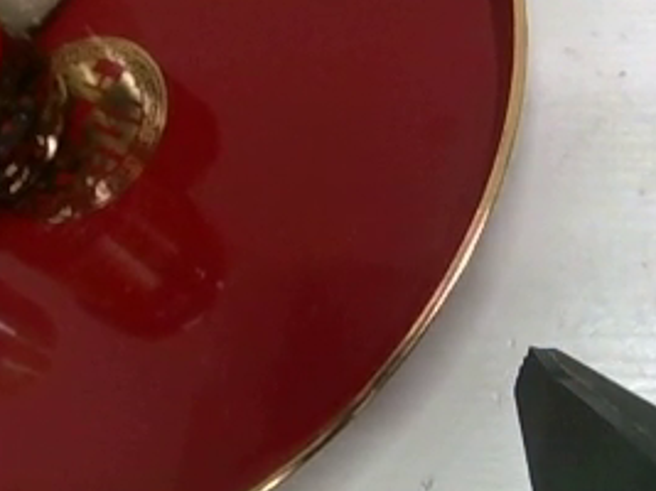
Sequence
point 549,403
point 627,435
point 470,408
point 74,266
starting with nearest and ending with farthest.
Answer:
point 627,435 → point 549,403 → point 470,408 → point 74,266

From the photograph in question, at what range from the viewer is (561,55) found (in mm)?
282

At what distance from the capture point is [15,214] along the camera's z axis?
31.2 centimetres

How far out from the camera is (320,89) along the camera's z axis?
0.295 m

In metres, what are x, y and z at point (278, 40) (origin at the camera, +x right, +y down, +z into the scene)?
(-0.016, -0.065, 0.308)

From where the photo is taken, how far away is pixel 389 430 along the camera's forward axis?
0.252 m

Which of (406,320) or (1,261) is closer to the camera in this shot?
(406,320)

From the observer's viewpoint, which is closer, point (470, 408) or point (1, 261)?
point (470, 408)

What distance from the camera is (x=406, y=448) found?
249 millimetres

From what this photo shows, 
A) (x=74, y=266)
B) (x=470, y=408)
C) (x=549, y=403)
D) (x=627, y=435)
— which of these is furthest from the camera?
(x=74, y=266)

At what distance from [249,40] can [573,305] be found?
0.440 feet

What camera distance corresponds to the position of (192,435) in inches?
10.32

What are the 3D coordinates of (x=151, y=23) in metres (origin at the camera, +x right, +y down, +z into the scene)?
(-0.061, -0.076, 0.328)

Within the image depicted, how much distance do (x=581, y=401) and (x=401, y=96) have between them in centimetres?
17.7

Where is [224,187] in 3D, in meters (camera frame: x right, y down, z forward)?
(-0.032, -0.017, 0.292)

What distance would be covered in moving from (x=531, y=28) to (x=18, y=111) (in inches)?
6.15

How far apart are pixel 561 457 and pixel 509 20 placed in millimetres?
162

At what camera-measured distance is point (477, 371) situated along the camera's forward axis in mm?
252

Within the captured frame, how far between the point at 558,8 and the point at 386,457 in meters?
0.140

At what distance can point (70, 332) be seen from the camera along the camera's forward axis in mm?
288

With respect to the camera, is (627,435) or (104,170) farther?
(104,170)

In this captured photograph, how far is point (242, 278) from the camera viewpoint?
27.8 centimetres

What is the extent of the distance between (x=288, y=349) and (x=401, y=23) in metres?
0.107
